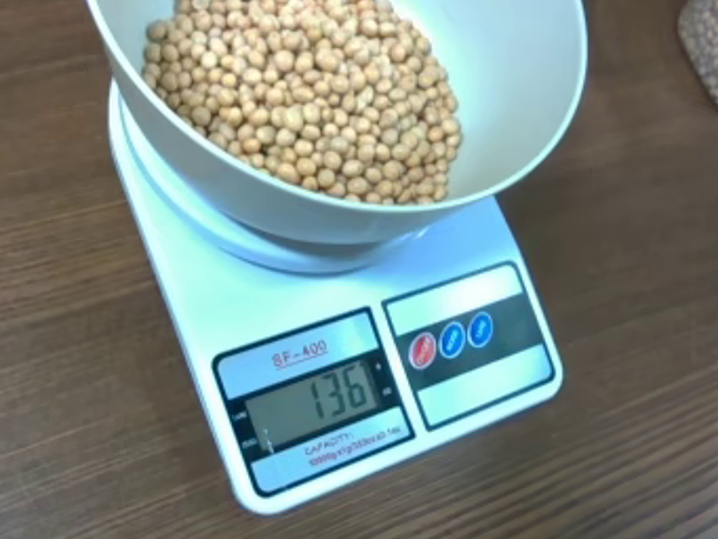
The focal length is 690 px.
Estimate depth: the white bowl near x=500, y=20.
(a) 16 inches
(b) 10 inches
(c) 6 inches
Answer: b
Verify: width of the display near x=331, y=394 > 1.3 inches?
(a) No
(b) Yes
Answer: a
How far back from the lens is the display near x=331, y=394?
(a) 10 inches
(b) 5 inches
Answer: a
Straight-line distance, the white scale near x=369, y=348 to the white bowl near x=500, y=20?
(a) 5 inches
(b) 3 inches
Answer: a
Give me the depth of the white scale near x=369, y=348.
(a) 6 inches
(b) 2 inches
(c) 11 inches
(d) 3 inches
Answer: c
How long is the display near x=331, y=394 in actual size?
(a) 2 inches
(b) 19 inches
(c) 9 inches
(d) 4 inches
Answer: a
